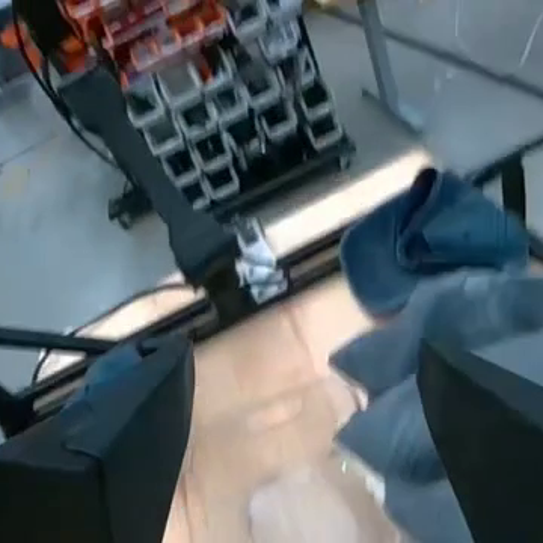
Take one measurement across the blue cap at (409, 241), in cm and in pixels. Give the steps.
Actual span ≈ 21.5 cm
Edges: (341, 266), (503, 208)
Span in the image = √((503 − 341)² + (266 − 208)²) = 172 px
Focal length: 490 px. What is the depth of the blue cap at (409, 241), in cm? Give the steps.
Depth = focal length × actual span ÷ span in the image = 490 × 21.5 ÷ 172 = 61.2 cm
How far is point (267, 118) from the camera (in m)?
2.239
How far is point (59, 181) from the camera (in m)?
3.635
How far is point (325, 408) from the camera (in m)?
0.559
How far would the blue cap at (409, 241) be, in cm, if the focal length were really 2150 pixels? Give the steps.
Depth = focal length × actual span ÷ span in the image = 2150 × 21.5 ÷ 172 = 268.8 cm
